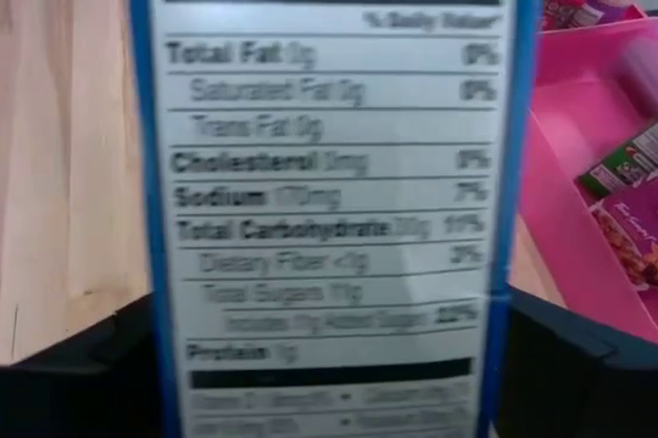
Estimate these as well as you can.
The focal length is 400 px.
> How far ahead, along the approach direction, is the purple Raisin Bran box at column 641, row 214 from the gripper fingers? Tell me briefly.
150 millimeters or so.
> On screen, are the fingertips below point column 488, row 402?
No.
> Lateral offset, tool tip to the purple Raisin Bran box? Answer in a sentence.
That's 217 millimeters to the right.
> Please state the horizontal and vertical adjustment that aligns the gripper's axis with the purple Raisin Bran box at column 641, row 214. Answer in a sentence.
The gripper should go 217 millimeters to the right and 35 millimeters down.
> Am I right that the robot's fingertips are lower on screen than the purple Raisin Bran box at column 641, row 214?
Yes.
